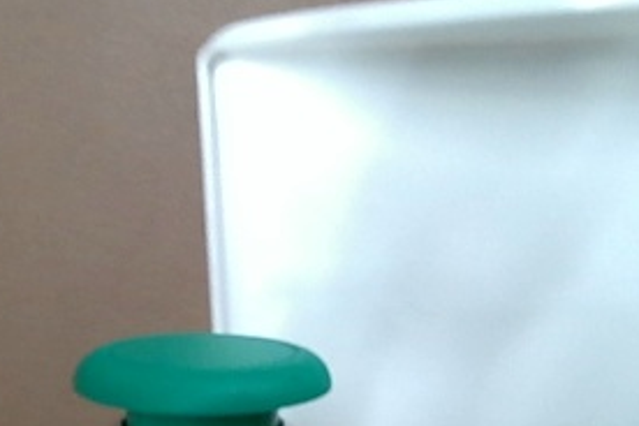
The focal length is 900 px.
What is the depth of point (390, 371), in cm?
23.2
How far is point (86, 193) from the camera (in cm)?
30.7
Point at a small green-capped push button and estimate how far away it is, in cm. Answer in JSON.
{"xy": [197, 394], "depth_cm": 13.1}
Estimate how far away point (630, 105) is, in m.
0.205
